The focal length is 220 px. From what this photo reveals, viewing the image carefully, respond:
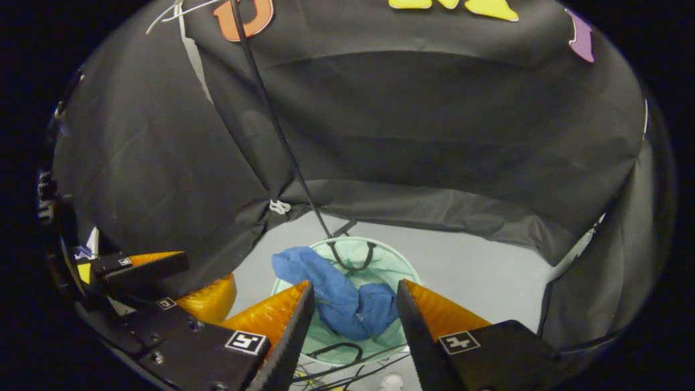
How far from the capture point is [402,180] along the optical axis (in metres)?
0.853

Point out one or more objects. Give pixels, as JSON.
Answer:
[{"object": "black cord", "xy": [273, 116]}]

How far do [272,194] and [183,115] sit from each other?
67.6cm

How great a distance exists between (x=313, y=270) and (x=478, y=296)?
0.671 m

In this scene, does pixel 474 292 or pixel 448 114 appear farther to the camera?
pixel 474 292

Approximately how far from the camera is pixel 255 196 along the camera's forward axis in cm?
110.5

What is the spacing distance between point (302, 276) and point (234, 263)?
0.973 meters

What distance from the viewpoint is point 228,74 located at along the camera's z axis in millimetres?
625

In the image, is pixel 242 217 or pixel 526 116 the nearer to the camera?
pixel 526 116

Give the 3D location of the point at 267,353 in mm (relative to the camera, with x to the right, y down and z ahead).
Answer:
(-35, 74, 62)

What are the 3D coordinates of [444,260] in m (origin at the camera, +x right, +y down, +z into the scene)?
(0.404, 0.306, 0.798)

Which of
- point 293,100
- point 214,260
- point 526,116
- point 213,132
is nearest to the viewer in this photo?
point 526,116

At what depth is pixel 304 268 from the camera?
43.1cm

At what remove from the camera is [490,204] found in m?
0.794

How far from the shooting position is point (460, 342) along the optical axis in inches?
2.30

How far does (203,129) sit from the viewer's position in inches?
29.10

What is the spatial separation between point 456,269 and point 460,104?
70.0 centimetres

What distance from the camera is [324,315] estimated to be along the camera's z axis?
0.463 metres
